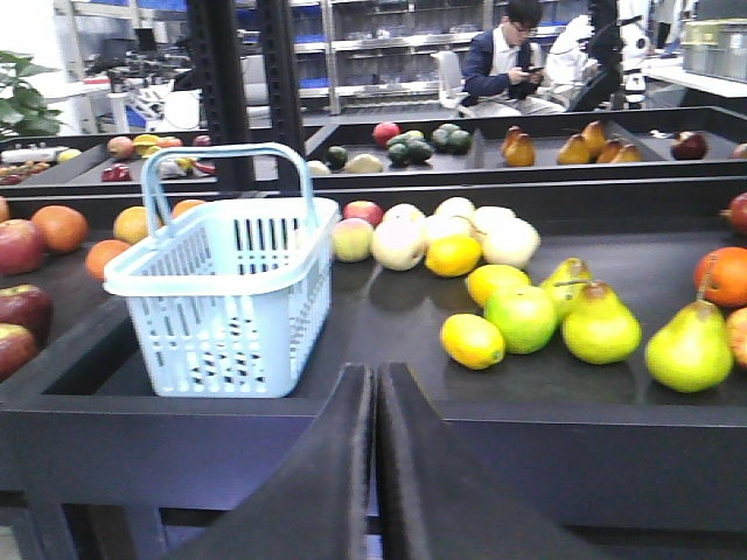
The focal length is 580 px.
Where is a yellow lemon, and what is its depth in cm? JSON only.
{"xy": [486, 279], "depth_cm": 74.0}
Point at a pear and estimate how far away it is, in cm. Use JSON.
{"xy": [600, 329], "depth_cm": 60.2}
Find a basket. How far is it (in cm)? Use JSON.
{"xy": [224, 286], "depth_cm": 51.7}
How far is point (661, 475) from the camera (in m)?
0.44
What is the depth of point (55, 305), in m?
0.87
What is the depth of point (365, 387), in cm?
10.3
